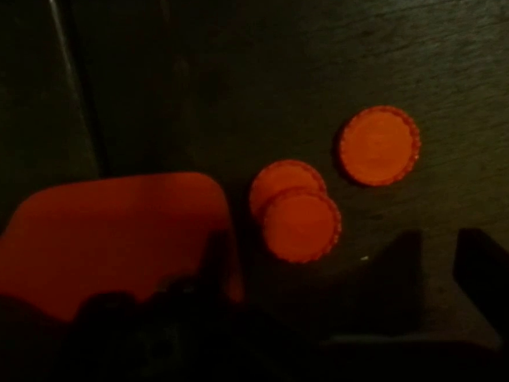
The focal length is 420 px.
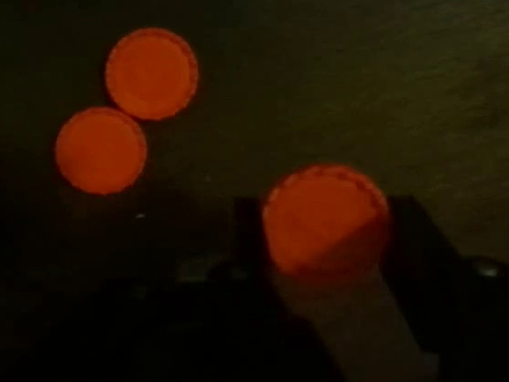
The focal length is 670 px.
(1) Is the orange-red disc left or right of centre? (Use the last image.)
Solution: left
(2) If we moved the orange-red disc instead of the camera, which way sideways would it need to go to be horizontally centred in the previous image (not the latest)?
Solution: left
